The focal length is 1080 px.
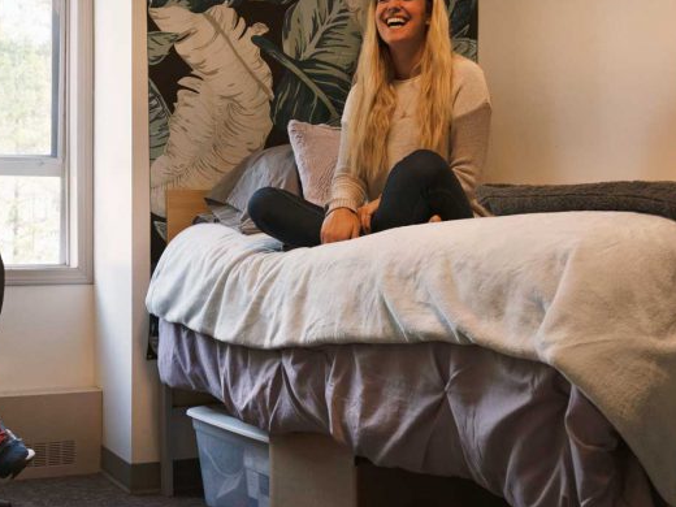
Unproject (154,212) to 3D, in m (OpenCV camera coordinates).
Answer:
(-0.57, -0.13, 3.31)

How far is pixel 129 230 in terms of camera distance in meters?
3.30

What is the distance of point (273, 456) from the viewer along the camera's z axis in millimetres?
2415

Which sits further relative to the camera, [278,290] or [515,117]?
[515,117]

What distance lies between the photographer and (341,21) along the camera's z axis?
3.68m

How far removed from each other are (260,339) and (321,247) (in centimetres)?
26

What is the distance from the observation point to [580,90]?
3085 millimetres

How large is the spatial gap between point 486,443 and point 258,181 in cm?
157

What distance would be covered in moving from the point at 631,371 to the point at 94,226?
2473mm

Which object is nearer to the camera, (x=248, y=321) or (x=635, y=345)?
(x=635, y=345)

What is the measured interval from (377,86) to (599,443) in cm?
142

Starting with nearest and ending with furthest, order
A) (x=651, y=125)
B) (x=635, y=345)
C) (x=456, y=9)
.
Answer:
(x=635, y=345) < (x=651, y=125) < (x=456, y=9)

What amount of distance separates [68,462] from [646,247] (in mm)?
2384

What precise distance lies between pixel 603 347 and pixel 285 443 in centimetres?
101

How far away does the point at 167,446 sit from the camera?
10.4ft

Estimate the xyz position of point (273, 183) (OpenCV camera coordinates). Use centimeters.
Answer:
(-19, -20, 309)

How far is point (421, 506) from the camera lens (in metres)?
2.23

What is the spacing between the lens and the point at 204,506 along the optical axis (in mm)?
3031

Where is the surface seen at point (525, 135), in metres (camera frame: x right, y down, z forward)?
(0.56, -0.35, 3.28)

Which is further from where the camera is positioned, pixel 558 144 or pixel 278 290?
pixel 558 144

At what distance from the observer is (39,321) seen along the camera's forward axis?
356 centimetres

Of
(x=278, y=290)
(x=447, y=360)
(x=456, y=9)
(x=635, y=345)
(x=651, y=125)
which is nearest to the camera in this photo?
(x=635, y=345)

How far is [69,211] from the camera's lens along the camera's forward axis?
3.69 metres
